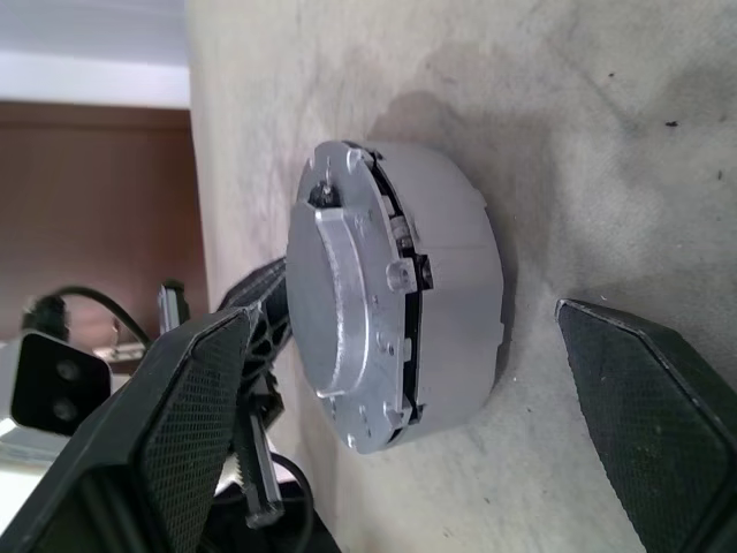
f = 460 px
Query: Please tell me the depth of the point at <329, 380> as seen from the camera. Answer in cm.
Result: 11.2cm.
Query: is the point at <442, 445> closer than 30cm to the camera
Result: Yes.
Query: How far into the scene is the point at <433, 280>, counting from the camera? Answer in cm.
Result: 9.7cm.
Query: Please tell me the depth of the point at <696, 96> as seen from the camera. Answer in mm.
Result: 71mm.
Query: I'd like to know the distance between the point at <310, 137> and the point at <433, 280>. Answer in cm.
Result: 15.2cm.
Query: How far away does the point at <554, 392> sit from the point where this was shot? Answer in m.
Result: 0.103m.
